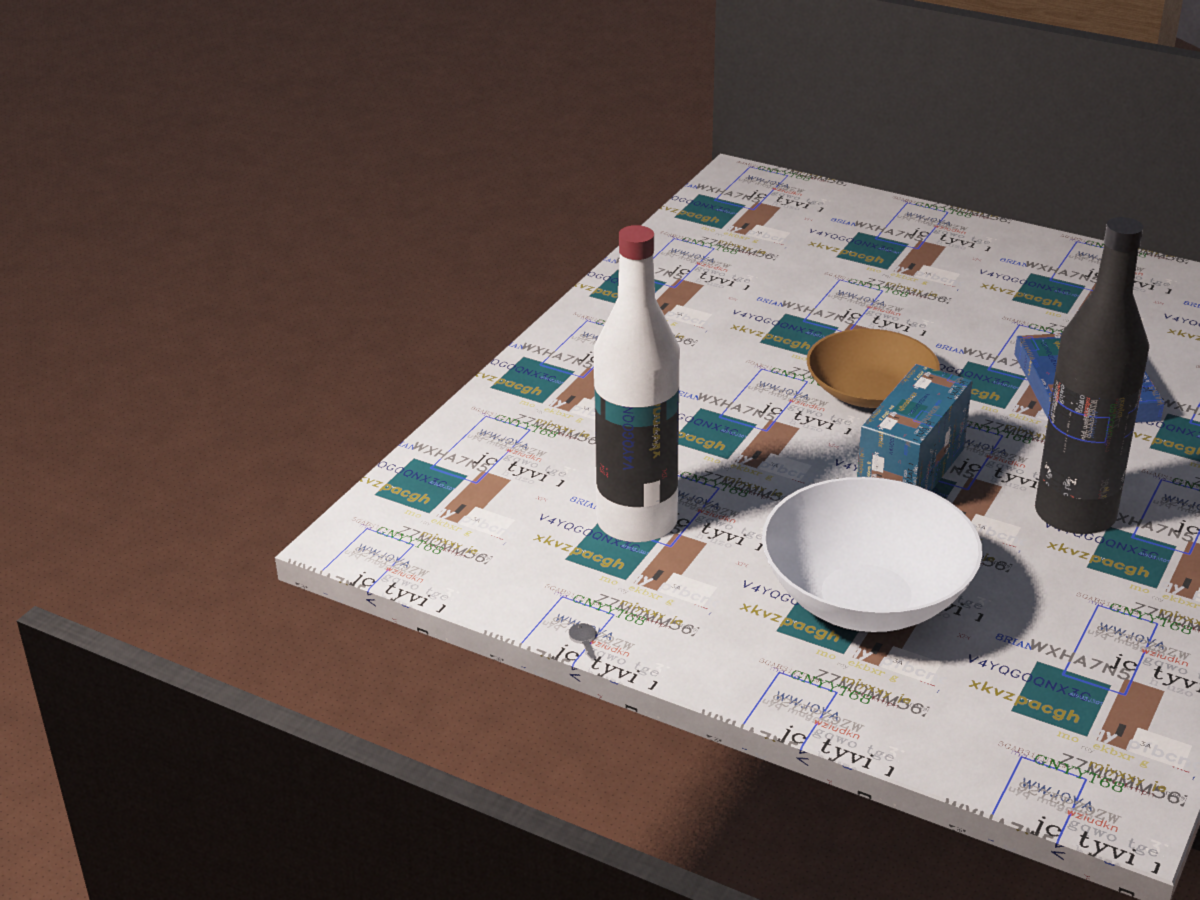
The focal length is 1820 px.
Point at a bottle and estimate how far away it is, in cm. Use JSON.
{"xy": [636, 403], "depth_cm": 159.1}
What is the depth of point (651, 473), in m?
1.637
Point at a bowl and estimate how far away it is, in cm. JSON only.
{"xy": [866, 363], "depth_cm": 191.2}
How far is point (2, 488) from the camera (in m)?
3.282
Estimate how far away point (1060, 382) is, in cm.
161.6
